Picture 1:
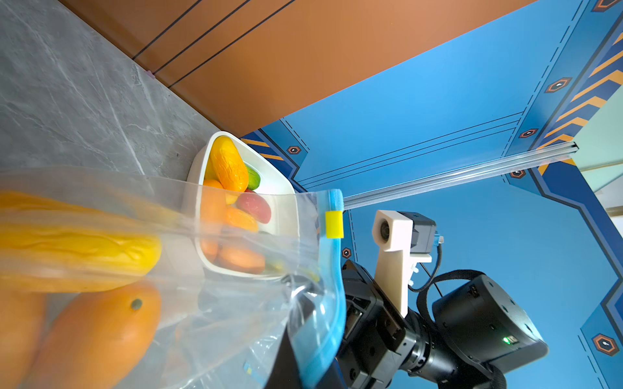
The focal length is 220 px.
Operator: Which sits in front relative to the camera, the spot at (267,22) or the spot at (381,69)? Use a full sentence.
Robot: Between the spot at (267,22) and the spot at (381,69), the one that comes first in depth is the spot at (267,22).
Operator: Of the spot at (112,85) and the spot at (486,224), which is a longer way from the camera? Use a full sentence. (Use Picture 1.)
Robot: Of the spot at (112,85) and the spot at (486,224), the more remote from the camera is the spot at (486,224).
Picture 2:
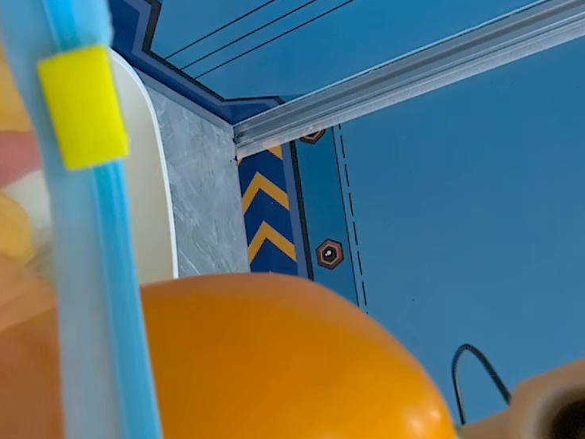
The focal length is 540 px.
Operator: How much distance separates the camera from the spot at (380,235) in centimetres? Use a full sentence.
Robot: Measured from the camera, the spot at (380,235) is 88.1 cm away.
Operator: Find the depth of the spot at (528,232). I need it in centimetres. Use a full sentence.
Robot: The photo places the spot at (528,232) at a depth of 80.8 cm.
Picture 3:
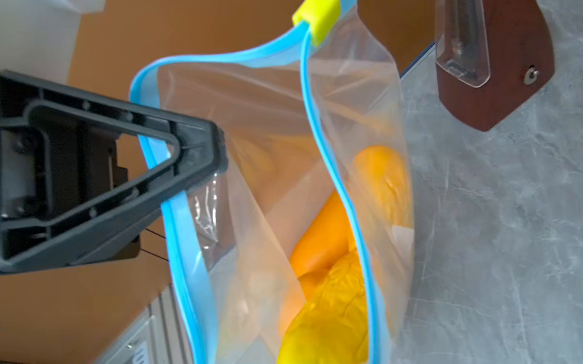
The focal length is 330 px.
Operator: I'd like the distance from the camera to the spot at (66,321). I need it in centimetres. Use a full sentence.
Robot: The spot at (66,321) appears at a camera distance of 57.1 cm.
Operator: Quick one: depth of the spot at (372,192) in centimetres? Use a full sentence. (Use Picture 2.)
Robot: The depth of the spot at (372,192) is 89.5 cm.
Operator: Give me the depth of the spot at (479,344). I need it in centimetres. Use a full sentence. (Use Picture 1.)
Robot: Seen from the camera, the spot at (479,344) lies at a depth of 19.2 cm.
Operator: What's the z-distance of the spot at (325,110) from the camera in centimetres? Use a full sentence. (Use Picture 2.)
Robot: The depth of the spot at (325,110) is 90.6 cm.
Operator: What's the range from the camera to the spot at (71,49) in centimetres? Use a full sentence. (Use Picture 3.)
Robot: The camera sees the spot at (71,49) at a depth of 16.2 cm.
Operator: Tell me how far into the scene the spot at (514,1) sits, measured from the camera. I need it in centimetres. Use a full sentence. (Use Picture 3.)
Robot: The spot at (514,1) appears at a camera distance of 32.4 cm.
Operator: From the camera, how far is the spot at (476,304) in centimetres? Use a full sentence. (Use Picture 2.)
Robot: The range from the camera to the spot at (476,304) is 81.6 cm.
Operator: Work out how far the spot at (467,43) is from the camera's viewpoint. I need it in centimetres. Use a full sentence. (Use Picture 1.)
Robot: From where the picture was taken, the spot at (467,43) is about 43.9 cm away.
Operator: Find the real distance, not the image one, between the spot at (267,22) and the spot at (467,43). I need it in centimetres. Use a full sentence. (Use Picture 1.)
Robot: As the crow flies, the spot at (267,22) to the spot at (467,43) is 40.0 cm.
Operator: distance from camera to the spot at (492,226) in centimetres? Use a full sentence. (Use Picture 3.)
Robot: From where the picture was taken, the spot at (492,226) is about 35.0 cm away.
